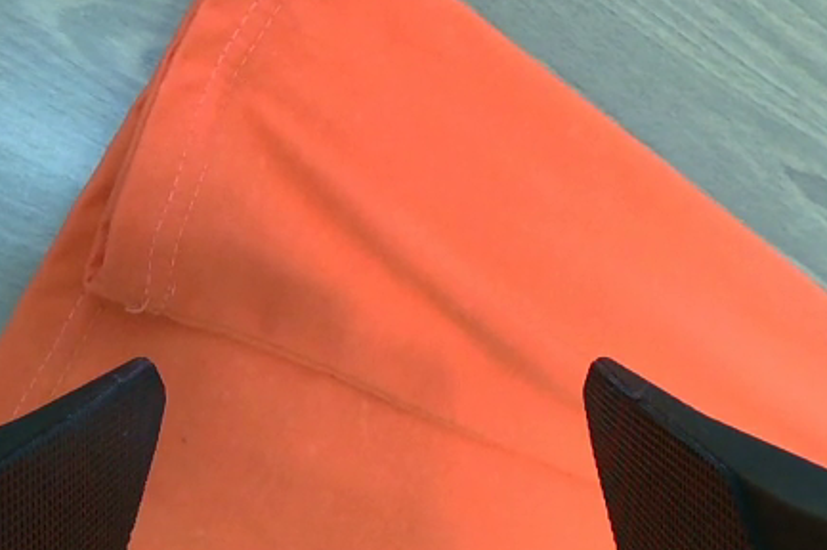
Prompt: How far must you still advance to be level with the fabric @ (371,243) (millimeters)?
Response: It's 68 millimeters.

